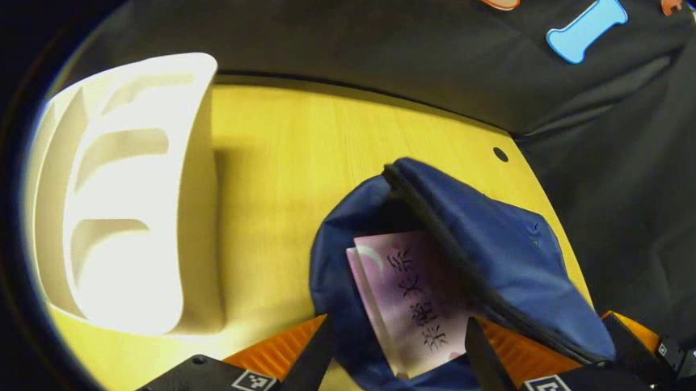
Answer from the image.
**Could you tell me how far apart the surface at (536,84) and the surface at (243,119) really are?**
60.9 centimetres

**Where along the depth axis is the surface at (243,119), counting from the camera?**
35.8 centimetres

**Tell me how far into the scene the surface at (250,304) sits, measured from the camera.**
22.8 centimetres

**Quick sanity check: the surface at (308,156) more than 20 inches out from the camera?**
Nope

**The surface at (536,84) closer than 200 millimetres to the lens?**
Nope

